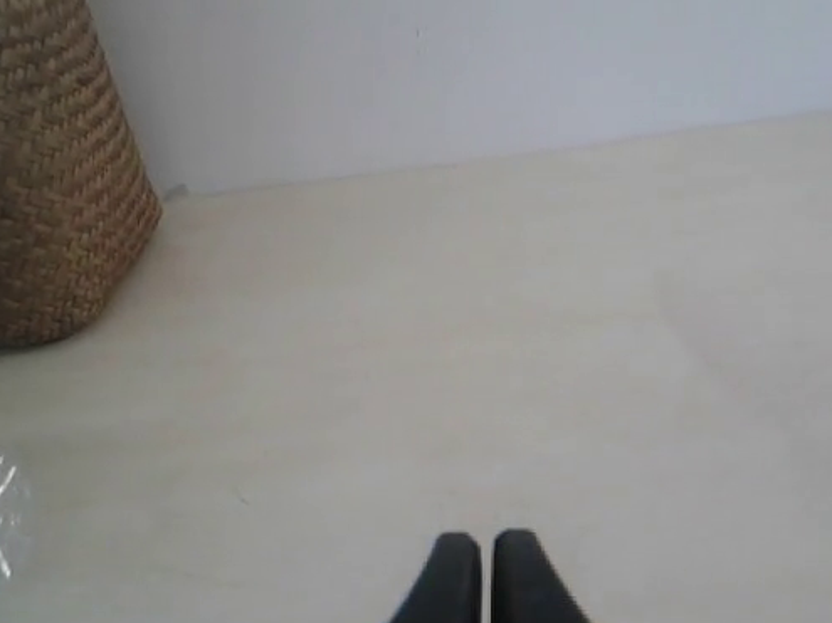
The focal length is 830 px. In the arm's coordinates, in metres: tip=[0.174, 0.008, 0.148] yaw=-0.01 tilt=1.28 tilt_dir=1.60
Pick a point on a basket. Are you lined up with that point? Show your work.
Basket: at (34, 185)
Where the gripper would land if lowered vertically: below the picture
Gap right in the picture ≈ -0.250 m
Gap up in the picture ≈ 0.339 m
Picture right, in the arm's axes = (cos(yaw), sin(yaw)) = (cos(-0.01), sin(-0.01)) = (1.000, -0.010)
Picture up, in the arm's axes = (-sin(yaw), cos(yaw)) = (0.010, 1.000)
Move = gap right × picture right + gap up × picture up = -0.250 × (1.000, -0.010) + 0.339 × (0.010, 1.000) = (-0.247, 0.342) m
Goal = tip + move = (0.174, 0.008) + (-0.247, 0.342) = (-0.073, 0.350) m
Length of the move = √((-0.247)² + 0.342²) = 0.422 m
Lined up (within 0.02 m)? 0.422 ≥ 0.02, so no
